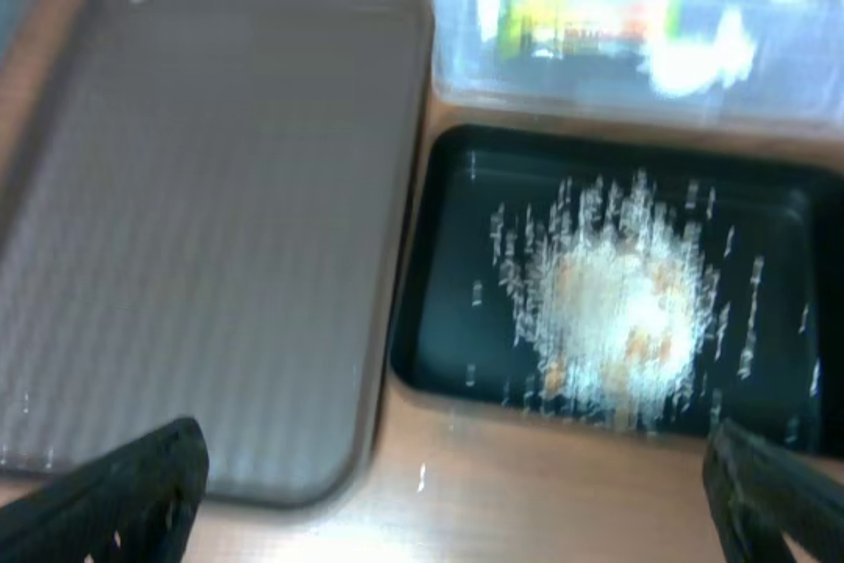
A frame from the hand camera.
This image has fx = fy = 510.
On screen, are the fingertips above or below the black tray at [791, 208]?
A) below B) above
A

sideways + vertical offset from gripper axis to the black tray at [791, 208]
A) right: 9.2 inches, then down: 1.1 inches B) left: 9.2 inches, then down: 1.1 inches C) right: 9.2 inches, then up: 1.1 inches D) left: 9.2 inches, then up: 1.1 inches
A

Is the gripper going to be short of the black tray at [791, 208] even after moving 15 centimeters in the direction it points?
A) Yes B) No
A

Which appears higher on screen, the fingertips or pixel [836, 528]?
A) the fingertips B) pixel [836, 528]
A

